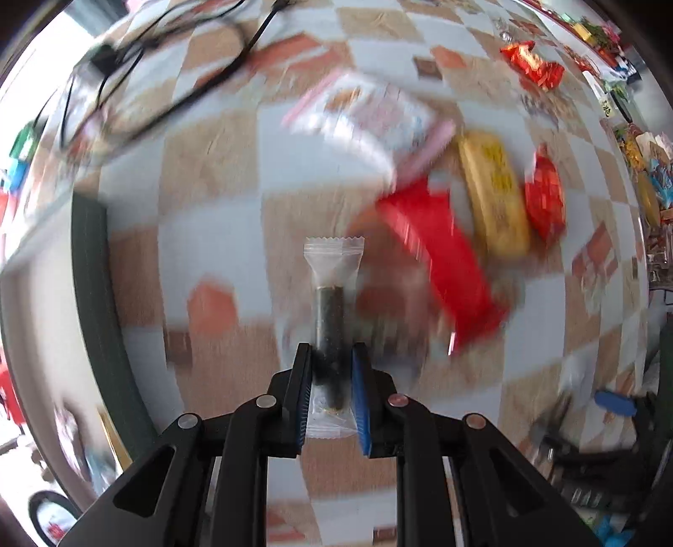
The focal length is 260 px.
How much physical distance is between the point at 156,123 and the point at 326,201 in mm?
154

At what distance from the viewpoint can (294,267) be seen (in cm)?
13.8

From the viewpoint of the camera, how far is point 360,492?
5.45 inches

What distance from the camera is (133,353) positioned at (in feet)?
0.45

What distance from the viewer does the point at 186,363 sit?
137 millimetres

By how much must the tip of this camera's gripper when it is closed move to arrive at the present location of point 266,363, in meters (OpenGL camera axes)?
(-0.036, -0.008, -0.007)

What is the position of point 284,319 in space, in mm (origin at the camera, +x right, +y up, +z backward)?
(-25, -18, -138)

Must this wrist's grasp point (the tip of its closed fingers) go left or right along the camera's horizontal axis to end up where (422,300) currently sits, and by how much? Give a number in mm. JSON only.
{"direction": "right", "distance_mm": 52}

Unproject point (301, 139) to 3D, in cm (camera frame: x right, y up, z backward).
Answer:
(-1.8, 8.9, -13.7)

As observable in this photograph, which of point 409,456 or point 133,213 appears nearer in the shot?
point 409,456

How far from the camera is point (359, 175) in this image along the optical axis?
13.8 cm

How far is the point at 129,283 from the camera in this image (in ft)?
0.45

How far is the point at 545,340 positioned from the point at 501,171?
0.13 meters

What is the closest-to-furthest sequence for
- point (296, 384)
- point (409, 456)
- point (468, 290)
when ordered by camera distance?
point (409, 456), point (296, 384), point (468, 290)

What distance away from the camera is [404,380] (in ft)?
0.45

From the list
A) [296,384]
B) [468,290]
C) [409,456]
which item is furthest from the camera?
[468,290]

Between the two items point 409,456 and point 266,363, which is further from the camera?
point 266,363

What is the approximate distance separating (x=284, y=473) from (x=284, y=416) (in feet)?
0.38

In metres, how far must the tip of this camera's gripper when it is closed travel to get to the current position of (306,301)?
0.03

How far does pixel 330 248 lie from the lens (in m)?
0.13

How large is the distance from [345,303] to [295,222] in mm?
52

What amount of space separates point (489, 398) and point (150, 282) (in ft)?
0.77

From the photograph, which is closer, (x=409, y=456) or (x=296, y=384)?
(x=409, y=456)

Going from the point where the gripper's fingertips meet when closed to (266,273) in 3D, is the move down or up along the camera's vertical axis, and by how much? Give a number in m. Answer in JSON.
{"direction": "up", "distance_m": 0.042}

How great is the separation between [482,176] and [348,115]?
9.1 centimetres

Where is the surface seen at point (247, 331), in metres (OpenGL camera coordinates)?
(-0.047, -0.025, -0.137)

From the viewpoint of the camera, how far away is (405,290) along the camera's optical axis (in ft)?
0.45
